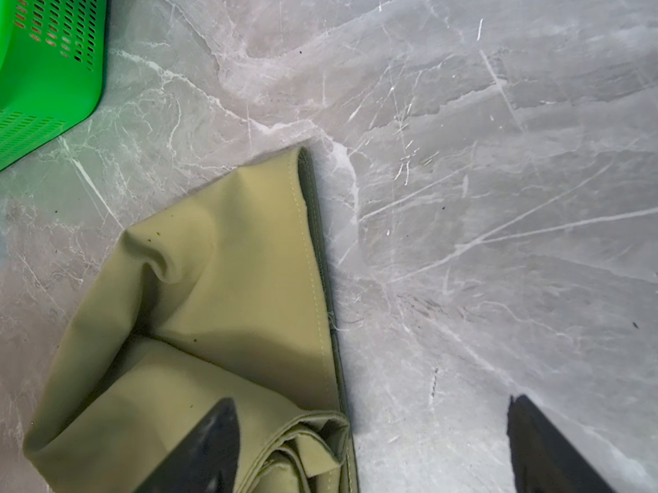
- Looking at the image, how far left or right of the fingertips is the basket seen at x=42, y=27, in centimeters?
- My estimate is 28.9cm to the left.
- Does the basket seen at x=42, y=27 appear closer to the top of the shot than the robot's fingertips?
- Yes.
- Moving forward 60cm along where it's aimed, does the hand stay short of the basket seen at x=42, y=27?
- No.
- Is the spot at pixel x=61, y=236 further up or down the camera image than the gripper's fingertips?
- In the camera image, the spot at pixel x=61, y=236 appears further up.
